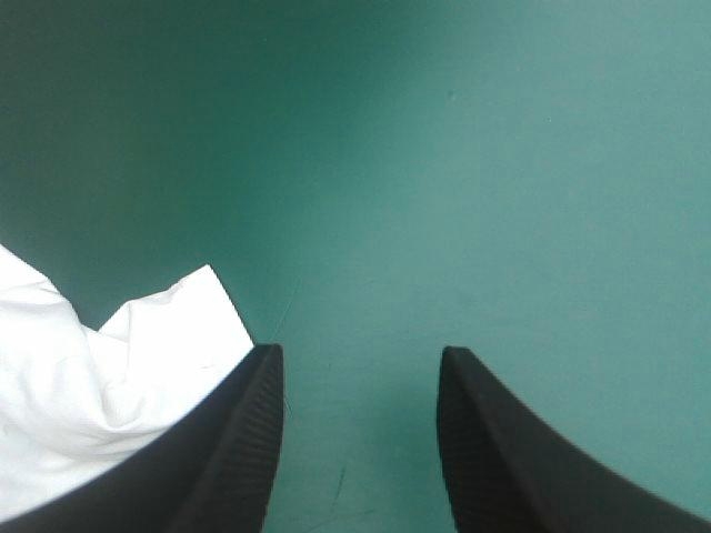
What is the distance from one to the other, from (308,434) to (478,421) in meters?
0.274

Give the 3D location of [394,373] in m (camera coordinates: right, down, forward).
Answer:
(0.026, 0.084, 0.348)

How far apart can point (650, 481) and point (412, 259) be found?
187mm

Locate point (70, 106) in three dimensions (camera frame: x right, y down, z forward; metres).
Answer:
(-0.219, -0.104, 0.428)

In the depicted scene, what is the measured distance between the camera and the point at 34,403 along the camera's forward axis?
32.1 cm

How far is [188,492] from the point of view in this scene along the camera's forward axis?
6.7cm

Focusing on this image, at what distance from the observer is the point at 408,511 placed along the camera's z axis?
32.6cm

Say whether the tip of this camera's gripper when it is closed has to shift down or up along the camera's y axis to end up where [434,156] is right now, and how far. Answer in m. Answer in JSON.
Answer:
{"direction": "up", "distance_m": 0.092}

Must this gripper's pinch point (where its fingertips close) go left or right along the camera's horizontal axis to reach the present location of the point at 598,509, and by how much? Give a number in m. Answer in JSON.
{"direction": "right", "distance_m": 0.027}

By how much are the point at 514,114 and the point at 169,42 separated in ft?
0.890

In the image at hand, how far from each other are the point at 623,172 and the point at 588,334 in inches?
4.40

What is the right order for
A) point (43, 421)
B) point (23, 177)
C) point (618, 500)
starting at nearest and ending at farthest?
point (618, 500) → point (43, 421) → point (23, 177)

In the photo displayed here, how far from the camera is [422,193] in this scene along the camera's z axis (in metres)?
0.379

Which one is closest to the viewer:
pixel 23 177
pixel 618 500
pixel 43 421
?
pixel 618 500

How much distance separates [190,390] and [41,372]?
0.087 m

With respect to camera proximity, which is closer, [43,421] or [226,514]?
[226,514]

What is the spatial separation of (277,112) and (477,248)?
0.579 feet

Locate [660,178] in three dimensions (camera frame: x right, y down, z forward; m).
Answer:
(0.201, -0.041, 0.363)

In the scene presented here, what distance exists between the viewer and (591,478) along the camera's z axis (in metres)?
0.073

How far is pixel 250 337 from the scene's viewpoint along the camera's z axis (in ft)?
1.194

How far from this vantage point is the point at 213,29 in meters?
0.434

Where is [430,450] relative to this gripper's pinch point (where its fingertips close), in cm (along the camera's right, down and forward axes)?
(4.5, 9.5, 21.1)

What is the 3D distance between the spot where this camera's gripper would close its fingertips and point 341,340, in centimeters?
23.7

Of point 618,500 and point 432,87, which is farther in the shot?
point 432,87

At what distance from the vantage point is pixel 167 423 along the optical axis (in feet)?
1.029

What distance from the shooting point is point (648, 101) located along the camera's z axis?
1.241 feet

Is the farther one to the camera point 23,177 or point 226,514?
point 23,177
